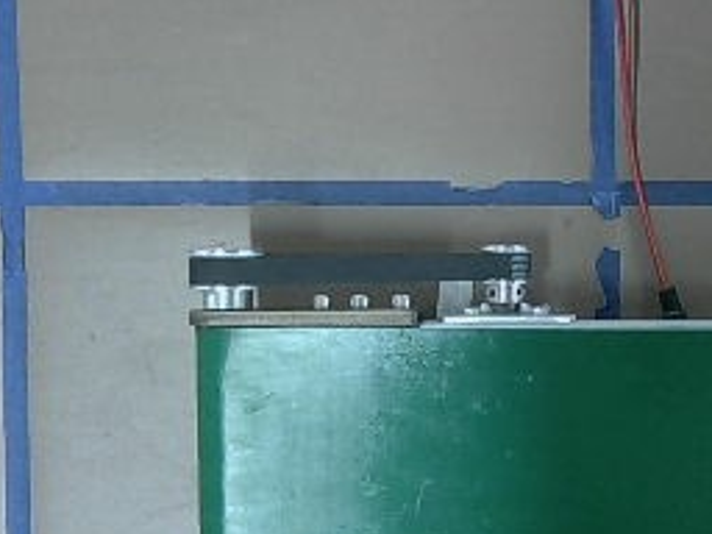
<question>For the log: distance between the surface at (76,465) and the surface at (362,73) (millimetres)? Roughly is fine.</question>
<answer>197</answer>
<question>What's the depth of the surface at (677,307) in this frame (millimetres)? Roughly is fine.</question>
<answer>508</answer>
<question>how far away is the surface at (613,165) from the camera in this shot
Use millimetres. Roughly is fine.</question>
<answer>512</answer>
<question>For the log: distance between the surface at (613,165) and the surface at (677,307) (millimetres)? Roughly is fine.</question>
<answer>63</answer>
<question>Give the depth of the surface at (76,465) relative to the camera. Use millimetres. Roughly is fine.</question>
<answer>536</answer>
